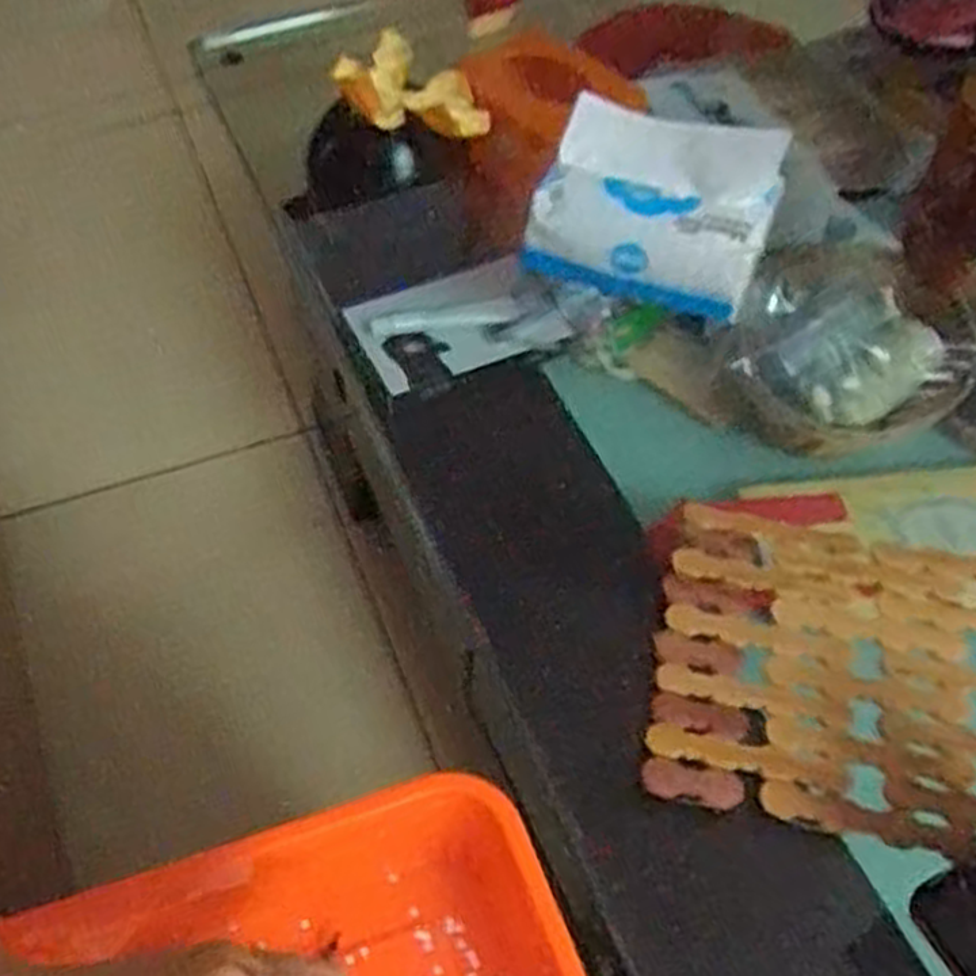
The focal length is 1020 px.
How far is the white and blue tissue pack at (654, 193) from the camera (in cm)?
66.1
